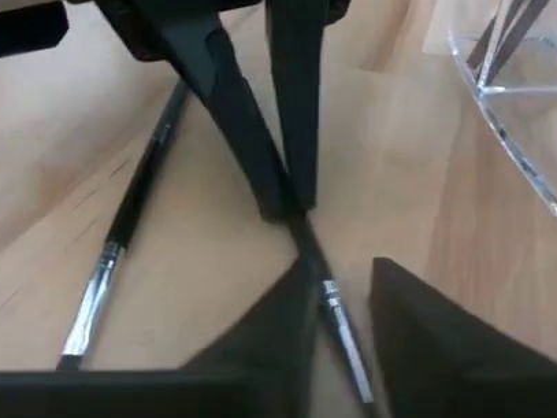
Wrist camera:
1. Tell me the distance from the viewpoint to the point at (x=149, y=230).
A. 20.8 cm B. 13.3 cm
B.
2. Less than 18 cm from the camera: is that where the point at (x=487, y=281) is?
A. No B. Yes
B.
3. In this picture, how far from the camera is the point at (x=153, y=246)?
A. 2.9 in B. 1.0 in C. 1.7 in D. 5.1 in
D.
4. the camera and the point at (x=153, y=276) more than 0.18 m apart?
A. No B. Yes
A.
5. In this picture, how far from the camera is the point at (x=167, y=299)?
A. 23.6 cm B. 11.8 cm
B.
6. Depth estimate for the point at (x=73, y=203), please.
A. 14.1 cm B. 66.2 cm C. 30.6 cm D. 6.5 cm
A.
